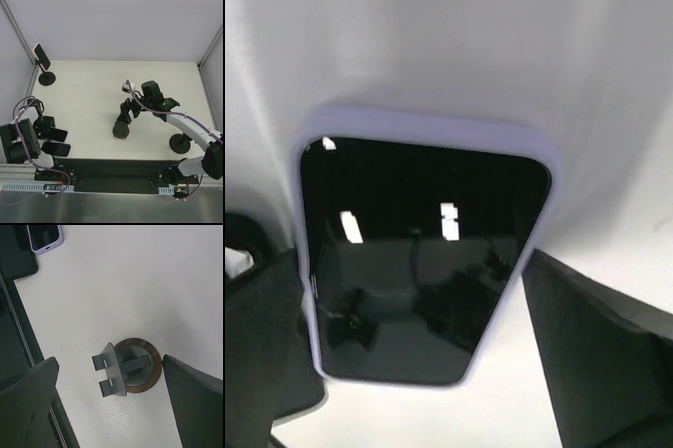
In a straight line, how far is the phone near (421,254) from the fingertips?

2.3 cm.

